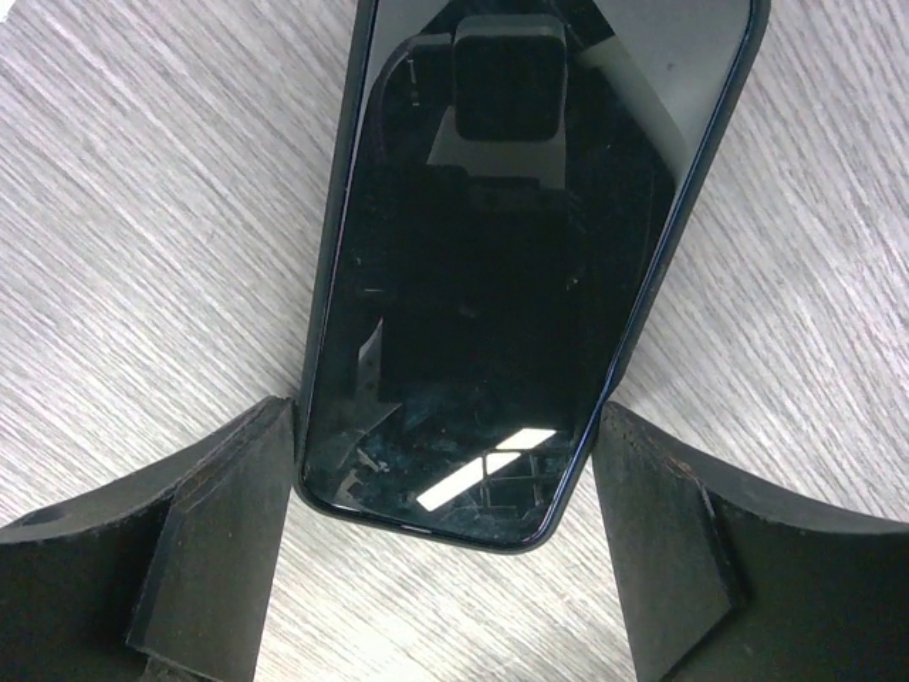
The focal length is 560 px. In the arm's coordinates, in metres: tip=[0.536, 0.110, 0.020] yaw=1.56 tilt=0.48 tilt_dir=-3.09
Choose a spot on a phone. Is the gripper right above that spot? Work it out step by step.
Phone: at (526, 149)
Spot straight below the gripper: (443, 412)
Error right in the image ≈ 0.017 m
Error up in the image ≈ 0.067 m
Image right, in the arm's axes = (cos(yaw), sin(yaw)) = (cos(1.56), sin(1.56)) = (0.011, 1.000)
Image up, in the arm's axes = (-sin(yaw), cos(yaw)) = (-1.000, 0.011)
Move = error right × image right + error up × image up = 0.017 × (0.011, 1.000) + 0.067 × (-1.000, 0.011) = (-0.067, 0.018) m
New position = tip + move = (0.536, 0.110) + (-0.067, 0.018) = (0.469, 0.128) m
Distance to move = √((-0.067)² + 0.018²) = 0.069 m
Lined up (within 0.02 m)? 0.069 ≥ 0.02, so no
